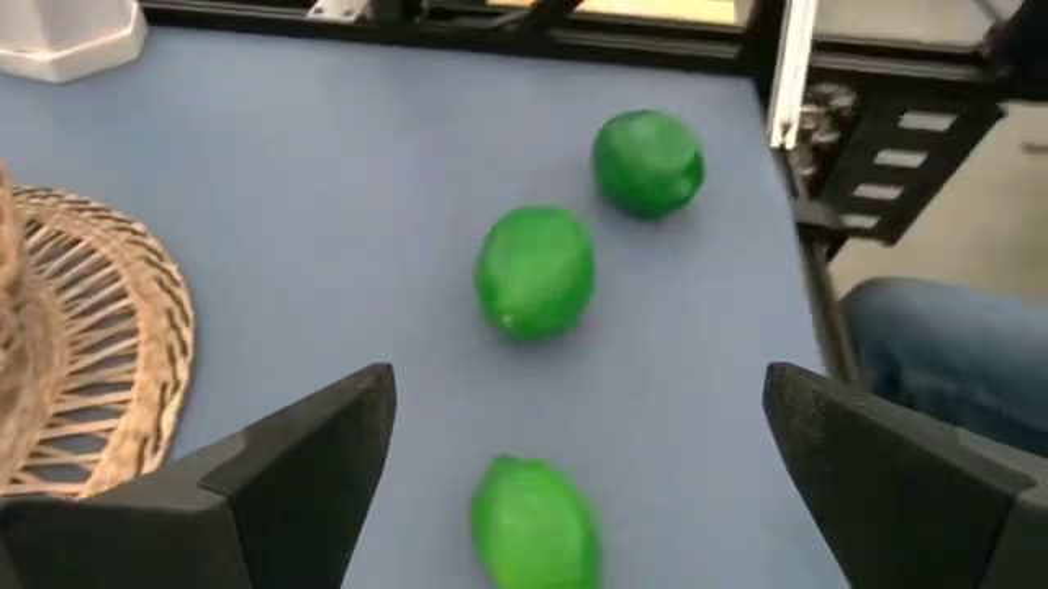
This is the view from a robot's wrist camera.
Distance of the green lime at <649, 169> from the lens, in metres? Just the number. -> 0.348
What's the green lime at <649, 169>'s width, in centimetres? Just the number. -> 7.4
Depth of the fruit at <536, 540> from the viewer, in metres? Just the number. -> 0.203
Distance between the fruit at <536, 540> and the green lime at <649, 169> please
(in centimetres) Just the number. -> 24.2
